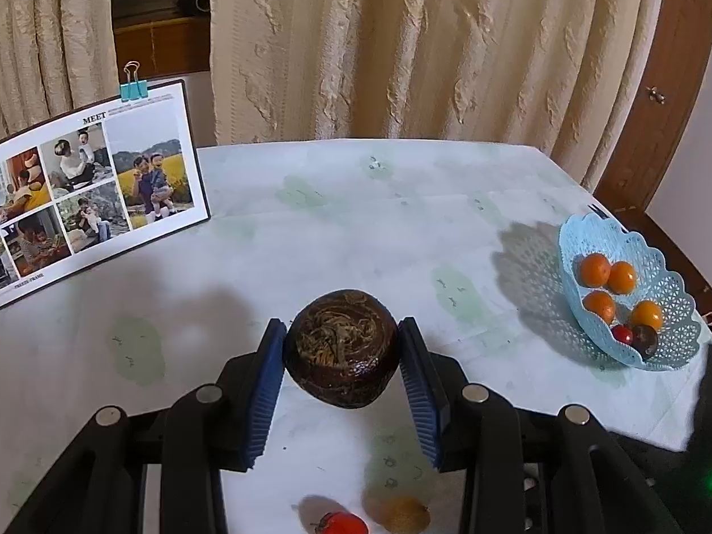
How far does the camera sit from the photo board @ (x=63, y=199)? Approximately 233 millimeters
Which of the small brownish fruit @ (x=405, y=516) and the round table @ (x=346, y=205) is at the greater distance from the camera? The round table
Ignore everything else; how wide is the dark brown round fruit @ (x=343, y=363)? Approximately 38 millimeters
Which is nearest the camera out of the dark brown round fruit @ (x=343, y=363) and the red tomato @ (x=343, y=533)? The dark brown round fruit
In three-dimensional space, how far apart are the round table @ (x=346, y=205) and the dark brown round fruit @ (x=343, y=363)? Approximately 286 millimeters
